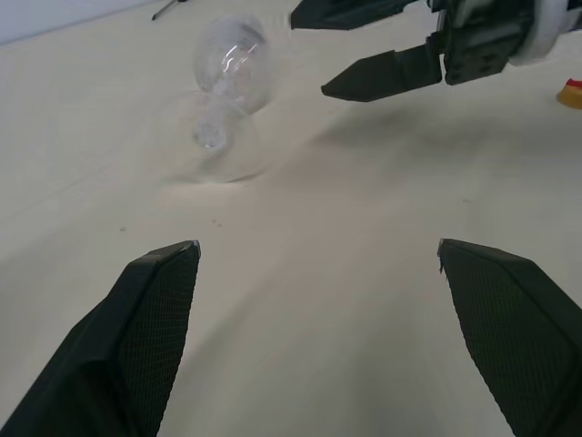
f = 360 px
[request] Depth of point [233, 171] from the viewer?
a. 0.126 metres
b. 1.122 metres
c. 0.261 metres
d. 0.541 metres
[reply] c. 0.261 metres
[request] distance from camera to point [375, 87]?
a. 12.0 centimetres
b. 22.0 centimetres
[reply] b. 22.0 centimetres
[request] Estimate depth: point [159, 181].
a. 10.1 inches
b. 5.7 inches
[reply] a. 10.1 inches
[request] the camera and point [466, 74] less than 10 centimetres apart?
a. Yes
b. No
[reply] b. No
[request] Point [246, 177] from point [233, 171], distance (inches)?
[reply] 0.5 inches
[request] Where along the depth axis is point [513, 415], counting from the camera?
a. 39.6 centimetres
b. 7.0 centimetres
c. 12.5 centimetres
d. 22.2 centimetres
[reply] b. 7.0 centimetres
